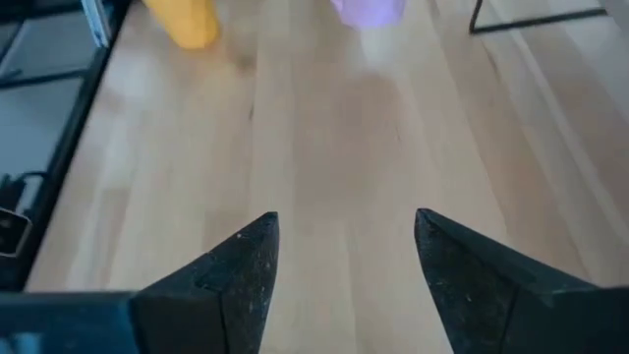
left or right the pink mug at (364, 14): right
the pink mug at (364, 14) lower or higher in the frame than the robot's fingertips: higher
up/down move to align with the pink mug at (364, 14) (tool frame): 96 millimetres up
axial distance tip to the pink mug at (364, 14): 261 millimetres
